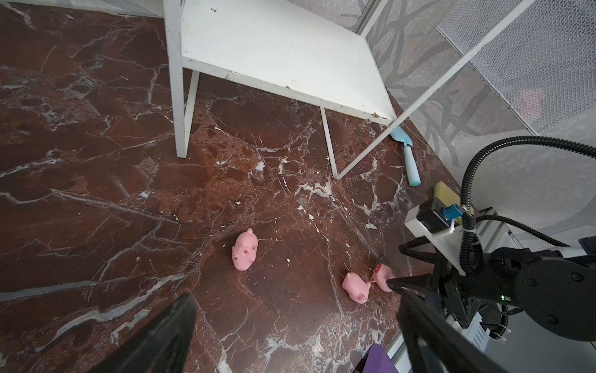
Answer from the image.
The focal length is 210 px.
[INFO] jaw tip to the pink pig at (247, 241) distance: 191 millimeters
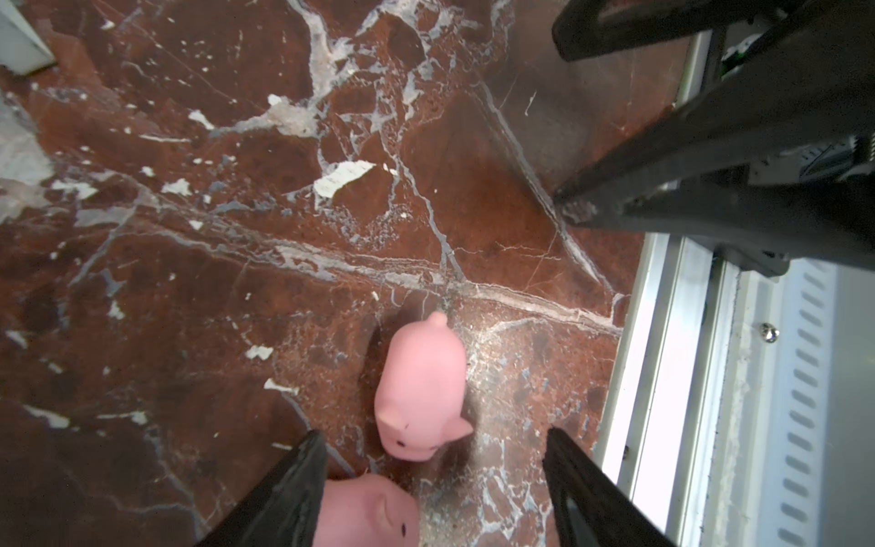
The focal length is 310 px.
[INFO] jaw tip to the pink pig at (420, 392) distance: 16 millimeters
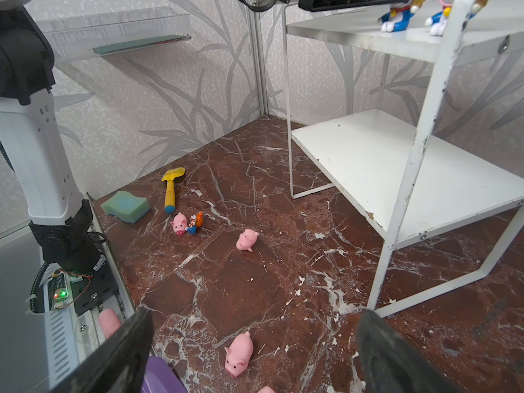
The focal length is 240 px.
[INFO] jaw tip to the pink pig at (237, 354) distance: 275 millimeters
